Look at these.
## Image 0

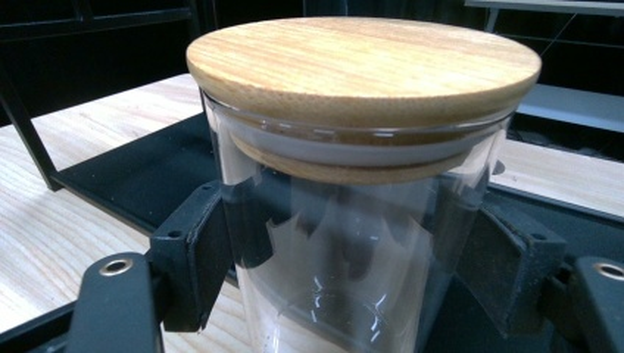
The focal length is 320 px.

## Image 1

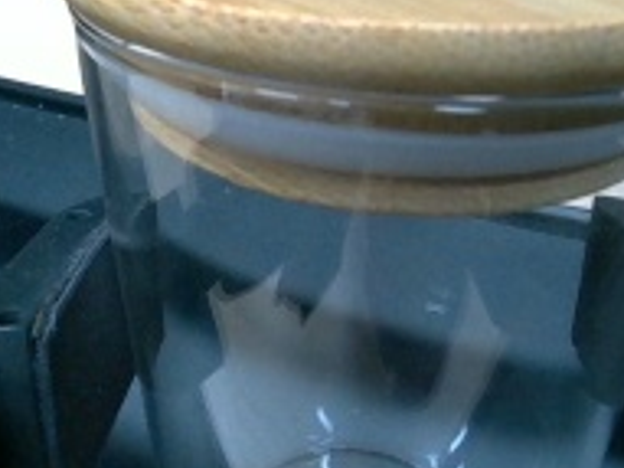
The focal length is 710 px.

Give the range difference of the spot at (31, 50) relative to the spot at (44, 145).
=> 10 cm
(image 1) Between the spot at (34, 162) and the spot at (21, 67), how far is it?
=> 12 cm
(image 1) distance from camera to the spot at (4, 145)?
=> 27 cm
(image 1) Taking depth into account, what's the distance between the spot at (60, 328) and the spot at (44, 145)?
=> 22 cm
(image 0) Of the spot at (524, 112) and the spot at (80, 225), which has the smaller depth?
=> The spot at (80, 225)
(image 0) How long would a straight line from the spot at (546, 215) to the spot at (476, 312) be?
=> 13 cm
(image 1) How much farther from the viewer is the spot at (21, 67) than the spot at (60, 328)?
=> 29 cm
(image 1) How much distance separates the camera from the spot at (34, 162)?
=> 26 cm
